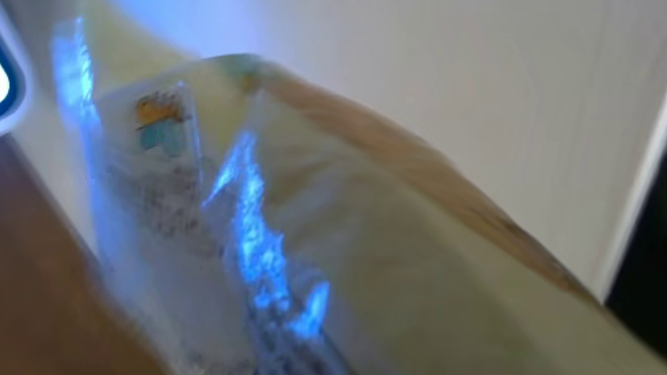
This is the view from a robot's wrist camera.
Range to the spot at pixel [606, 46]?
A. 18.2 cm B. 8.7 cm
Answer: A. 18.2 cm
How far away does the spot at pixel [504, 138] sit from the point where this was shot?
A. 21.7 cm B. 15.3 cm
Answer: A. 21.7 cm
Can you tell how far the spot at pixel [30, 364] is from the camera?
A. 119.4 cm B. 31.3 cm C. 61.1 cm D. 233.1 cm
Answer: B. 31.3 cm
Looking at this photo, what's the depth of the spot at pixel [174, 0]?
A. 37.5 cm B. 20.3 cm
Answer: B. 20.3 cm
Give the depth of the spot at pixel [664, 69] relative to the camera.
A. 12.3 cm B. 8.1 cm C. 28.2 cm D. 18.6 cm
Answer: D. 18.6 cm
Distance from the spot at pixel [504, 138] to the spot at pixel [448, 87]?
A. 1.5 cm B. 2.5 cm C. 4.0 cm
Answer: C. 4.0 cm
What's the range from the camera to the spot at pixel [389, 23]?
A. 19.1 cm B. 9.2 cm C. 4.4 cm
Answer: A. 19.1 cm
